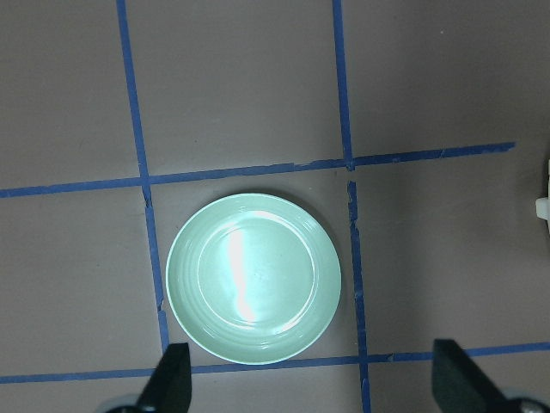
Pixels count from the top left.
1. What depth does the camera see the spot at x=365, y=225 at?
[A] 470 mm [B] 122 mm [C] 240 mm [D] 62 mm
A
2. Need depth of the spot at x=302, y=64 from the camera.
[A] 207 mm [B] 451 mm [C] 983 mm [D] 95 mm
B
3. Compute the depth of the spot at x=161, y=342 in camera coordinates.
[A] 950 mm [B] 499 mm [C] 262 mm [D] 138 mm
B
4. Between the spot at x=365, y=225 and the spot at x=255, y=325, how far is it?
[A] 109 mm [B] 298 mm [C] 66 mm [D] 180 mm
D
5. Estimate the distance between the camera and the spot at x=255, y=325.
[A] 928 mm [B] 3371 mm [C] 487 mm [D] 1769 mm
C
